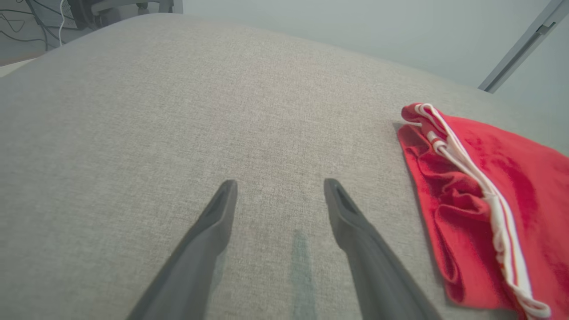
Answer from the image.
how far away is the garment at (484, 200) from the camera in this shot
140 mm

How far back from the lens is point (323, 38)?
608 mm

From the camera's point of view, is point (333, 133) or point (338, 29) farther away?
Point (338, 29)

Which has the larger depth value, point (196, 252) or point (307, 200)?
Point (307, 200)

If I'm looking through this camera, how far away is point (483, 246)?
145 mm

